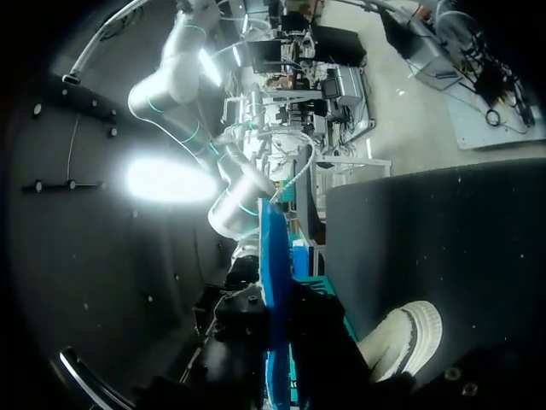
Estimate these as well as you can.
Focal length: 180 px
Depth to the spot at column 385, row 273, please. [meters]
About 0.260 m
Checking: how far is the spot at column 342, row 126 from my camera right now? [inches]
About 79.7 in
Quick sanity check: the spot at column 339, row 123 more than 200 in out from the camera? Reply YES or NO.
NO
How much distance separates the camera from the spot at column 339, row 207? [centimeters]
About 53.4 cm
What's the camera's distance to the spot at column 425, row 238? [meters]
About 0.166 m
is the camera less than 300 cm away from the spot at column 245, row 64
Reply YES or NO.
NO
